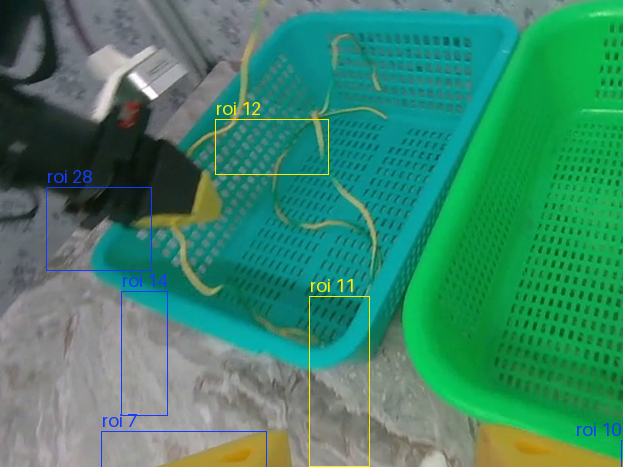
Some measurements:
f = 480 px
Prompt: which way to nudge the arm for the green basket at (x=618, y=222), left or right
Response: right

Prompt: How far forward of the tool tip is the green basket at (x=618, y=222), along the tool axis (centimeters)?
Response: 30.0 cm

